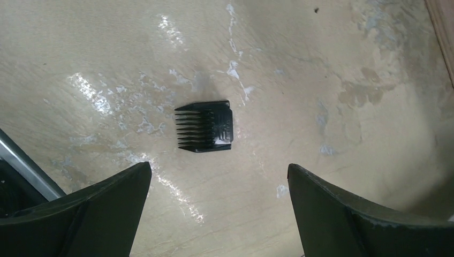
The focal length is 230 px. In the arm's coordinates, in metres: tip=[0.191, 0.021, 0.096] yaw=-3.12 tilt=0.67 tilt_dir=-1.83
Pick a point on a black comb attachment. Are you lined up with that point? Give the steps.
Black comb attachment: pixel (204, 120)
Where the gripper would land if lowered vertically: (204, 139)
Gap right in the image ≈ 0.000 m
Gap up in the image ≈ 0.019 m
Image right, in the arm's axes = (cos(yaw), sin(yaw)) = (cos(-3.12), sin(-3.12)) = (-1.000, -0.022)
Image up, in the arm's axes = (-sin(yaw), cos(yaw)) = (0.022, -1.000)
Move = gap right · image right + gap up · image up = 0.000 · (-1.000, -0.022) + 0.019 · (0.022, -1.000) = (0.000, -0.019) m
Goal = tip + move = (0.191, 0.021) + (0.000, -0.019) = (0.191, 0.002) m
Distance to move = √(0.000² + (-0.019)²) = 0.019 m
Lined up (within 0.02 m)? 0.019 < 0.02, so yes
